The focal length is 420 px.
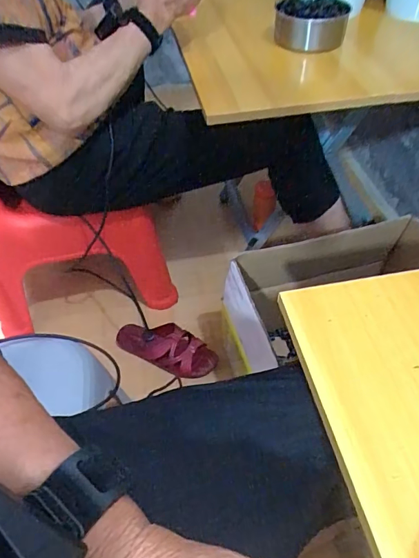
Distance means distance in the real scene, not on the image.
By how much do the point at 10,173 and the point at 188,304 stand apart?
1.652 ft

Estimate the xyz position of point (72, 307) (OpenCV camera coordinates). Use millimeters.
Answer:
(-332, 72, 1031)

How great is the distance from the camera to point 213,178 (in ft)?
2.972

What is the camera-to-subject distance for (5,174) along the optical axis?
2.352 ft

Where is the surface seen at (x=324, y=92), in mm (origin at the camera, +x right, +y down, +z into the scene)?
(235, -381, 898)

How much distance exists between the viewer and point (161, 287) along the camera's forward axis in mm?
1012

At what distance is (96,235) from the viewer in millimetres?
792

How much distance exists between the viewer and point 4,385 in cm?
25.1

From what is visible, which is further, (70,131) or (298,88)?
(298,88)

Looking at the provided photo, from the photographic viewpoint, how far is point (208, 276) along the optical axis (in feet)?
3.596

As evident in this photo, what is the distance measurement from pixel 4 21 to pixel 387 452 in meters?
0.618

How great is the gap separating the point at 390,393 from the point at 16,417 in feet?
0.905

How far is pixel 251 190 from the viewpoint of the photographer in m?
1.290

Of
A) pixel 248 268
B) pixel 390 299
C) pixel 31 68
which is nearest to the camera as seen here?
pixel 390 299

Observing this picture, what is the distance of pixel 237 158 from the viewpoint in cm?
88.8

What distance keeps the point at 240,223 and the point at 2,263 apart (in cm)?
75.1

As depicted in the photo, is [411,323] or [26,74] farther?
[26,74]

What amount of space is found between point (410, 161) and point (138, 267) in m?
0.797

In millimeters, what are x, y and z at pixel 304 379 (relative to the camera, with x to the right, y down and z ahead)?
(79, 85, 351)

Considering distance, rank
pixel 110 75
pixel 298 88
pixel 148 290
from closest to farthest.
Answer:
1. pixel 110 75
2. pixel 298 88
3. pixel 148 290

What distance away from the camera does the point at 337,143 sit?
3.135ft

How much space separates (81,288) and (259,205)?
0.580 meters

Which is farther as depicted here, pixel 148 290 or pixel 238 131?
pixel 148 290
